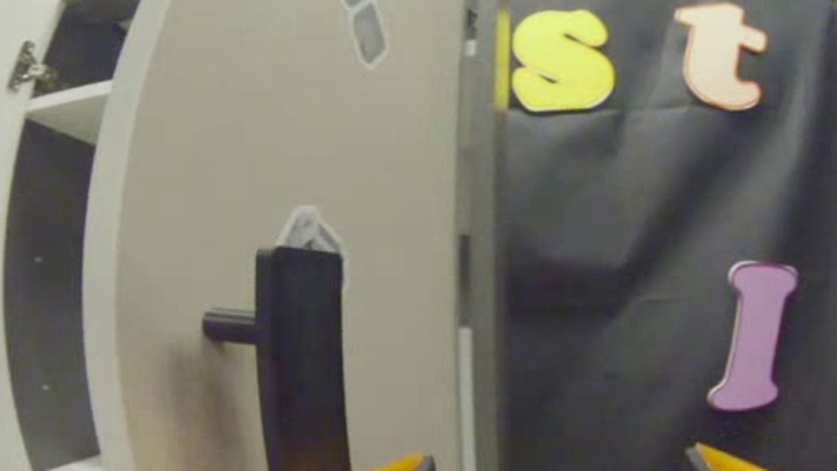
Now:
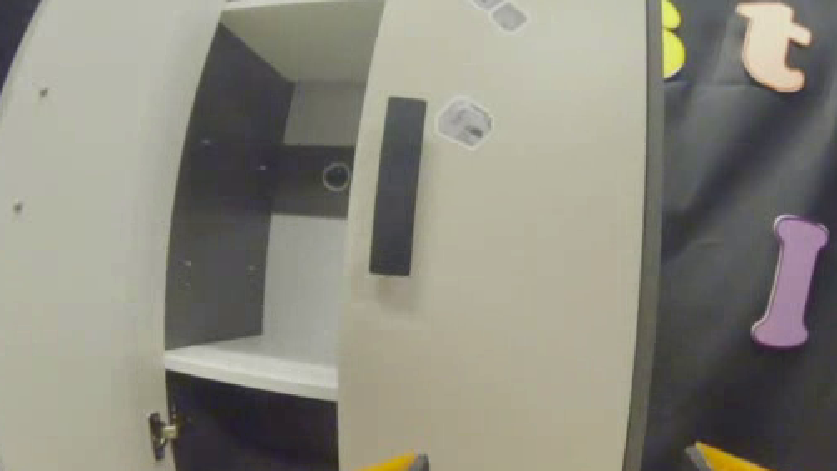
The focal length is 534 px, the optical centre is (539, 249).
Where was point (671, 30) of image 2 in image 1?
[592, 48]
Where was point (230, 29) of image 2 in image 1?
[50, 128]
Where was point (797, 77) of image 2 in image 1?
[751, 91]
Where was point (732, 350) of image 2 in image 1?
[687, 419]
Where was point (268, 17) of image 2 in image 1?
[73, 111]
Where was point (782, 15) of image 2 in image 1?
[731, 18]
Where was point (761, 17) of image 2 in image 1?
[705, 22]
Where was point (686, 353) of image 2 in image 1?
[631, 428]
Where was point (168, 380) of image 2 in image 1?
out of view
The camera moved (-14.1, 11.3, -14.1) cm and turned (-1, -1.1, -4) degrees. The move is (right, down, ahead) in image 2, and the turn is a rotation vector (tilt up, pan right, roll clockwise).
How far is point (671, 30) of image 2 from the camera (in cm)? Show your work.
In image 1: (592, 48)
Lens distortion: too large to triangulate
Estimated depth ~ 112.6 cm
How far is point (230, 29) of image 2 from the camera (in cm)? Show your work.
In image 1: (50, 128)
Lens distortion: too large to triangulate
Estimated depth ~ 53.4 cm
